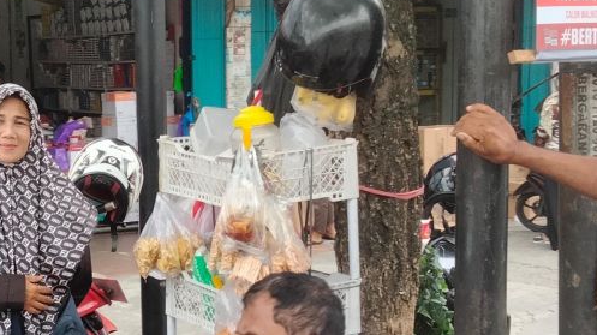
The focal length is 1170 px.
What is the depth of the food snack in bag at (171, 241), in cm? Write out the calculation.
Endpoints: (177, 198), (144, 278)
Real size ~ 25.0 cm
Apparent size = sqrt((177 - 144)**2 + (278 - 198)**2) = 87 px
Distance from the camera = focal length * real size / apparent size = 1170 * 25.0 / 87 = 336.2 cm
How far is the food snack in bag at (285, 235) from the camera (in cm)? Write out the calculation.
Endpoints: (273, 197), (286, 272)
Real size ~ 19.2 cm
Apparent size = sqrt((286 - 273)**2 + (272 - 197)**2) = 76 px
Distance from the camera = focal length * real size / apparent size = 1170 * 19.2 / 76 = 295.6 cm
